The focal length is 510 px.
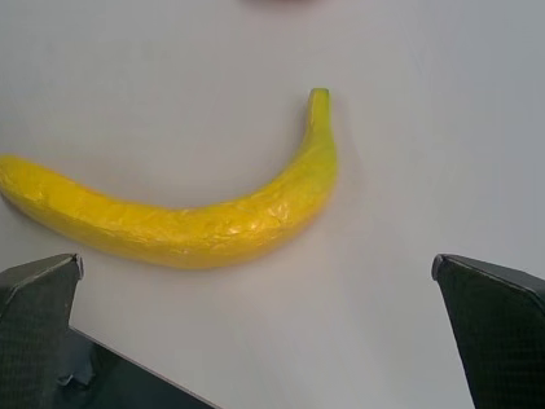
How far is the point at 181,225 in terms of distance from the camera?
0.652 feet

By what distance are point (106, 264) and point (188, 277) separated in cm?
3.7

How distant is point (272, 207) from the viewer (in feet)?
0.669

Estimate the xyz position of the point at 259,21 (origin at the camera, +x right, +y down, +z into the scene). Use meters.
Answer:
(-0.007, -0.099, 0.279)

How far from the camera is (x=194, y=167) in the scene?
0.789 feet

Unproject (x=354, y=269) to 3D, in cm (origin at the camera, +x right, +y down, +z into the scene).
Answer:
(3.5, 2.8, 22.3)

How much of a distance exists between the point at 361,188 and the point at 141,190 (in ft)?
0.334

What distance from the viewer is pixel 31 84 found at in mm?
258

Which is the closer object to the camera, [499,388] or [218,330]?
[499,388]

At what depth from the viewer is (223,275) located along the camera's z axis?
0.221 m

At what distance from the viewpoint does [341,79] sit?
0.266 metres

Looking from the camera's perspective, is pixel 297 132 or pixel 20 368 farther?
pixel 297 132

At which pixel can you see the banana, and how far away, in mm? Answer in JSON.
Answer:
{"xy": [185, 227], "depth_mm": 199}

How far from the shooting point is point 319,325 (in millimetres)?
214

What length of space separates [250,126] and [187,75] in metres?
0.045

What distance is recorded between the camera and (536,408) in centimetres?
7.2
